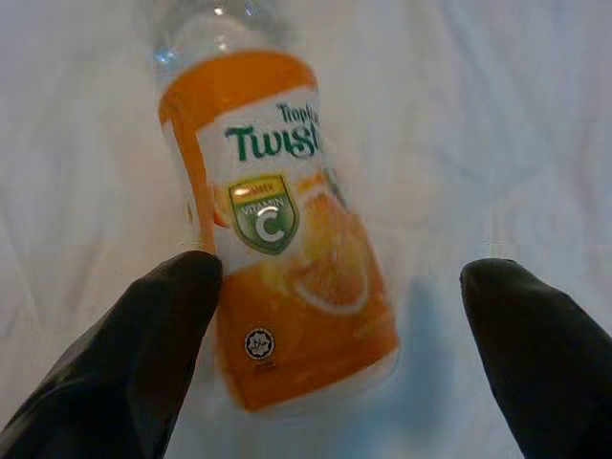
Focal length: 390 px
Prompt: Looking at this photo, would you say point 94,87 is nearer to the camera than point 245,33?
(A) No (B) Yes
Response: A

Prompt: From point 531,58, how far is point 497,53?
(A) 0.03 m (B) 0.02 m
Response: B

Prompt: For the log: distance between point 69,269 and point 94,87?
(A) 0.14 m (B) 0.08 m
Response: B

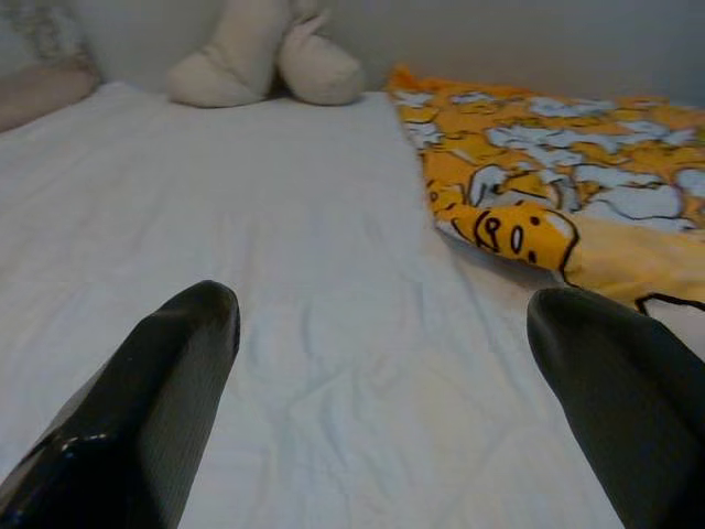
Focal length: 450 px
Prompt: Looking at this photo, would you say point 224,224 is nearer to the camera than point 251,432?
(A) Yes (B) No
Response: B

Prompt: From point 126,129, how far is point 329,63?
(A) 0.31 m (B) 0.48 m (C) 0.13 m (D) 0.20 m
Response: B

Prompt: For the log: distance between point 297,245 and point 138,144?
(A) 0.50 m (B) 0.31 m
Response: A

